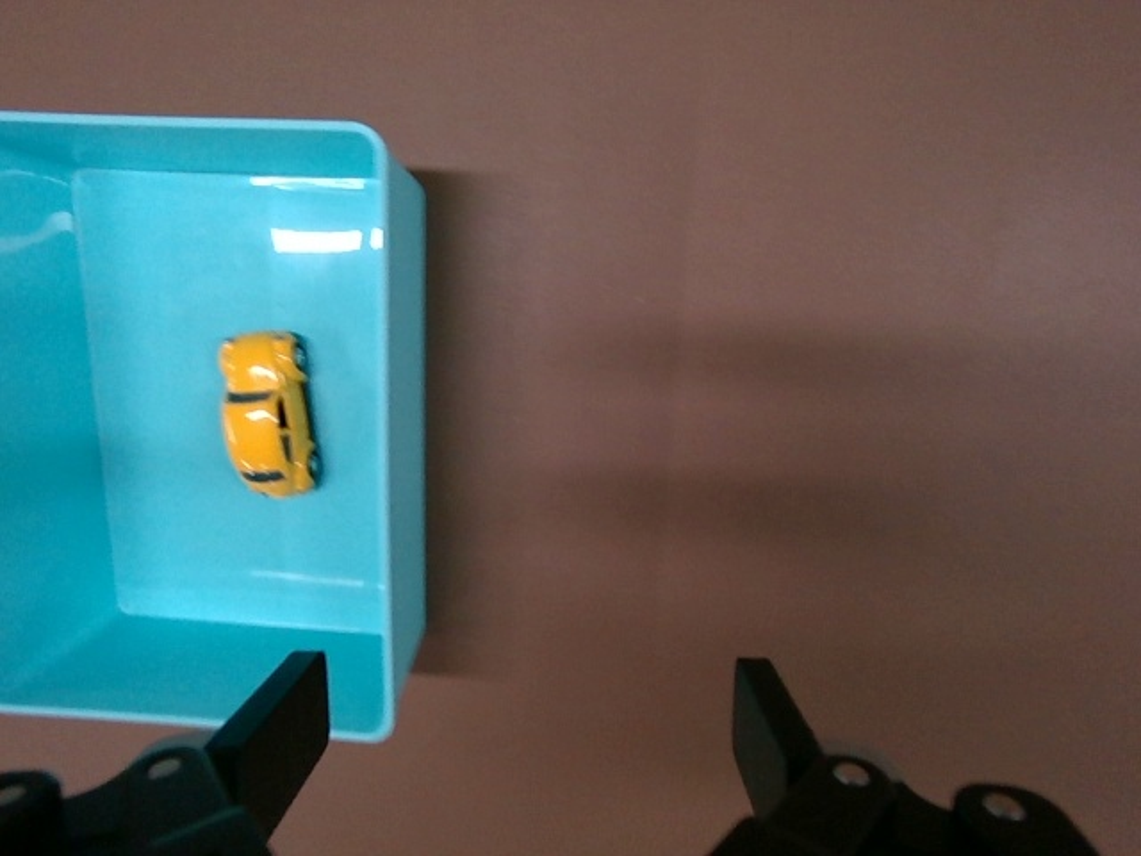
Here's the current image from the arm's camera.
To move the turquoise bin seen at (161,584) away from the middle of the image, do I slide it right or left? -> left
Hit the turquoise bin seen at (161,584) sideways toward the nearest side edge of the frame. Which way is that, left or right? -> left
